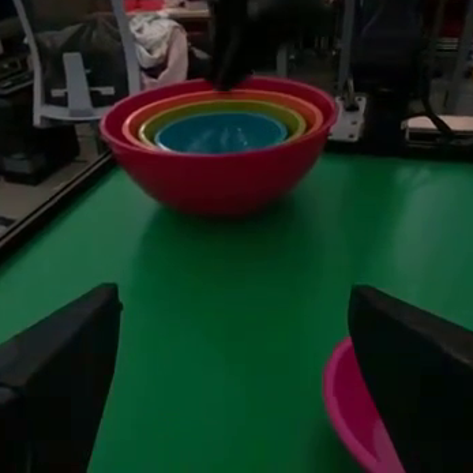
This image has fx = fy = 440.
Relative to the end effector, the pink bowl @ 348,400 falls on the right.
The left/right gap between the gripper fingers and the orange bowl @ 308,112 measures 4 in right.
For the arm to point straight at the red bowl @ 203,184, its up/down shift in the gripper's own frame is 2 in down.
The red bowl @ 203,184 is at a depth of 17 in.
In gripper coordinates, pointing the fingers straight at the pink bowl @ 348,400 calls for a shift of 3 in right and 5 in down.
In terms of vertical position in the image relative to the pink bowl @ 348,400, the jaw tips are further up.
